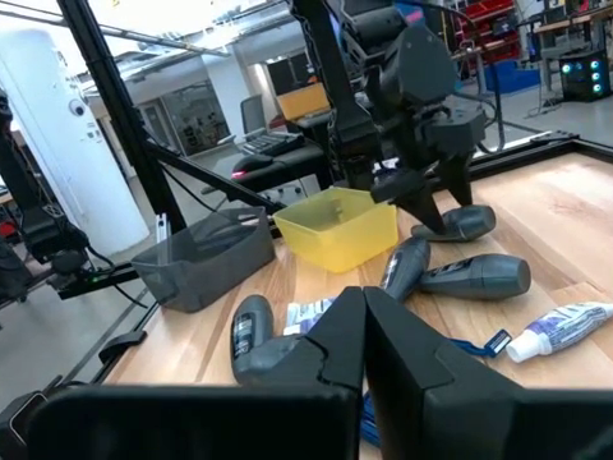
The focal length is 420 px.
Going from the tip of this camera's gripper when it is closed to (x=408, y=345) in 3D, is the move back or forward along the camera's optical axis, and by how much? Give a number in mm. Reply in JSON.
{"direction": "back", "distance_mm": 38}

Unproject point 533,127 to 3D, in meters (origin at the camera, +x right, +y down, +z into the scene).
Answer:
(2.493, -1.129, 4.429)

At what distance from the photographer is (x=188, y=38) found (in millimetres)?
4747

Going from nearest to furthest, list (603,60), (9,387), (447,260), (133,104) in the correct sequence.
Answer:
(447,260) → (133,104) → (9,387) → (603,60)

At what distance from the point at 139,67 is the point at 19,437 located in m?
5.002

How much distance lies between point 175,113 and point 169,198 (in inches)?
175.26

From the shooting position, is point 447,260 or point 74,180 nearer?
point 447,260

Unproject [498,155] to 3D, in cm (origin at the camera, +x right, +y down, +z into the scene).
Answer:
(36.5, -14.2, 76.8)

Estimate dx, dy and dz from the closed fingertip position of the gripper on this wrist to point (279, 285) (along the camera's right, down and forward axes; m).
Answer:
(-0.054, 0.061, 0.488)

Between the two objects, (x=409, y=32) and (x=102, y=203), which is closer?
(x=409, y=32)

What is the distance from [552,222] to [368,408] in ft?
1.146

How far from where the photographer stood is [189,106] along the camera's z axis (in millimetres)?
4875

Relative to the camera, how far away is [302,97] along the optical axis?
1.366 meters

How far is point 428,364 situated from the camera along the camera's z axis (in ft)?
0.208

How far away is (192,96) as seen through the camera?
4.802 m

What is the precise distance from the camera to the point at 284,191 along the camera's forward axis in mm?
1182

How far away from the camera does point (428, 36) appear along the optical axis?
1.344 feet

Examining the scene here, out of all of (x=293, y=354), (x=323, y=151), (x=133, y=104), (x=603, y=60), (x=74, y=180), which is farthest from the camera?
(x=603, y=60)

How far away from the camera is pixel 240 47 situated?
15.927 feet

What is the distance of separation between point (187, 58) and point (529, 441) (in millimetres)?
5285

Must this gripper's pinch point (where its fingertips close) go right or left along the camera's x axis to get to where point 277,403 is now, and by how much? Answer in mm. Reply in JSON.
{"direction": "left", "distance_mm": 17}

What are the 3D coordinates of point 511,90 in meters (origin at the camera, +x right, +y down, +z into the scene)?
(2.766, -1.884, 5.448)

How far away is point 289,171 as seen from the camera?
46.15 inches

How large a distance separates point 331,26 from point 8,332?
409.8 cm

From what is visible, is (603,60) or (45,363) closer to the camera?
(45,363)

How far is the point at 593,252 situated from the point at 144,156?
69.4 centimetres

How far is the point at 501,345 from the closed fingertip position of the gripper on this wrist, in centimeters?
26.6
